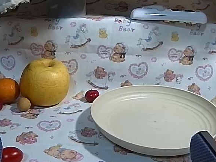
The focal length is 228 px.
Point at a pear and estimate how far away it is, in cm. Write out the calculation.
Position in the image: (45, 82)
Edge pixels: (20, 80), (69, 85)
Apparent size = √((69 - 20)² + (85 - 80)²) = 49 px
Physical size ≈ 8.5 cm
Depth = focal length × physical size / apparent size = 228 × 8.5 / 49 = 39.6 cm
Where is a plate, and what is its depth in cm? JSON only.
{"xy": [156, 119], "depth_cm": 33.3}
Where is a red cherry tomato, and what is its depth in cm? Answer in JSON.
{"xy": [12, 156], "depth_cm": 23.0}
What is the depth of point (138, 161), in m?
0.248
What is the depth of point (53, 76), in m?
0.366
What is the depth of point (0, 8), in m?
0.313
